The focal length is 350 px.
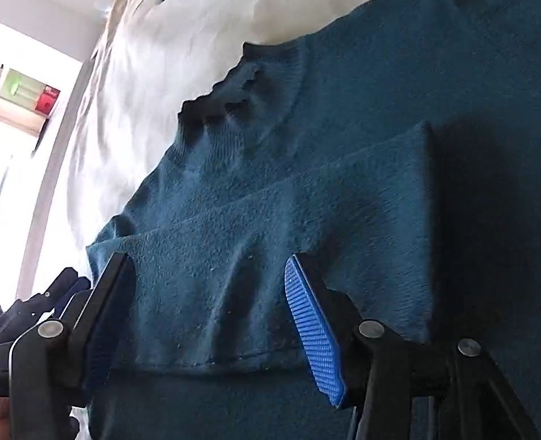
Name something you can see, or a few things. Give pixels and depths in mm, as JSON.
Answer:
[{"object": "dark teal sweater", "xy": [331, 175], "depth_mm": 200}]

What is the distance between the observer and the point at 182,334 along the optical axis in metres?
0.26

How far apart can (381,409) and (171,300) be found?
9.70 inches

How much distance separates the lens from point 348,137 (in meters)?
0.20

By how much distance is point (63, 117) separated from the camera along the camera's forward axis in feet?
4.94

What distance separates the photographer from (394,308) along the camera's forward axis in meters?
0.15

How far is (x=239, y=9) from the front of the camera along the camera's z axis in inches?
13.77

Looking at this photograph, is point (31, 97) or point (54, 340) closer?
point (54, 340)

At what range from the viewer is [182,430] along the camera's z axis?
22.6 cm

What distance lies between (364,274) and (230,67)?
0.25 metres

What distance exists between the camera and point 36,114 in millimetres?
2063

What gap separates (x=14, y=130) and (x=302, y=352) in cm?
264.2

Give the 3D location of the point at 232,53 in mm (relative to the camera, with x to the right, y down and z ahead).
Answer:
(-34, -167, 324)

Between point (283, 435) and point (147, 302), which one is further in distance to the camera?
point (147, 302)

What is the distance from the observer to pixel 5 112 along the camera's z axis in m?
1.91

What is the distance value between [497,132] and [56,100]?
8.435 ft

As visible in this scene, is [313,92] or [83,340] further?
[313,92]

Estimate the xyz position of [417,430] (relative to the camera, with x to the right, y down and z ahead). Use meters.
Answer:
(0.067, 0.092, 0.123)
